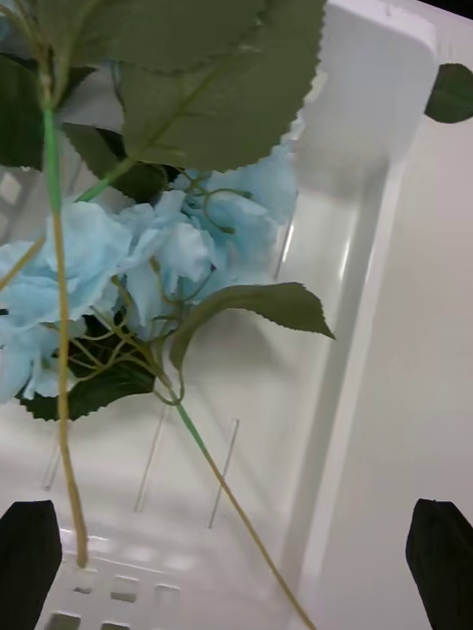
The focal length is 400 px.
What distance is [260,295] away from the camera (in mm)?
204

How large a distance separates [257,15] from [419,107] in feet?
0.432

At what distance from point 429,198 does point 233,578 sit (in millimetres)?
329

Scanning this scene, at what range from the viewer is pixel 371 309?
27.1cm

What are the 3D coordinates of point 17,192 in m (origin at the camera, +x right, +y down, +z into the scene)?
(-0.144, -0.081, 0.258)

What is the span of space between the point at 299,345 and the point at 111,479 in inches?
6.18

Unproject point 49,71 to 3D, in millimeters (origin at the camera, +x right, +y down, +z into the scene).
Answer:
(-80, -104, 168)

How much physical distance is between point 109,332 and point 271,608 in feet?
0.663

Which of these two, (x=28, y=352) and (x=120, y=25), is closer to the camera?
(x=120, y=25)

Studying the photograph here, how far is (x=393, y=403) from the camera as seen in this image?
30.3cm

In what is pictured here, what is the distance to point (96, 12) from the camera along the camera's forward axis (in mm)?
164

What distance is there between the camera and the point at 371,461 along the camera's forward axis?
0.293 meters

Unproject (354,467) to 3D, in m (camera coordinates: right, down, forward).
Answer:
(0.087, 0.113, 0.290)

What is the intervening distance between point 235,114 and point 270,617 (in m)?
0.287

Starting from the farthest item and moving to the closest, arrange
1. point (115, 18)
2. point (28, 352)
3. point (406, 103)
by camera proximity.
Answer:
1. point (406, 103)
2. point (28, 352)
3. point (115, 18)

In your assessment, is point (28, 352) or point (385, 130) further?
point (385, 130)

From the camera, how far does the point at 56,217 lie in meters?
0.176

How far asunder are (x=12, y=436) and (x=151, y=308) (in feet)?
0.431

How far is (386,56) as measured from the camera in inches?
8.73

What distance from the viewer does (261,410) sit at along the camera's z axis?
277 millimetres

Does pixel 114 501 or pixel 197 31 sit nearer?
pixel 197 31

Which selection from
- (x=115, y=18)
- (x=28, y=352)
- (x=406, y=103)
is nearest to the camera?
(x=115, y=18)

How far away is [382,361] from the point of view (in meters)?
0.306
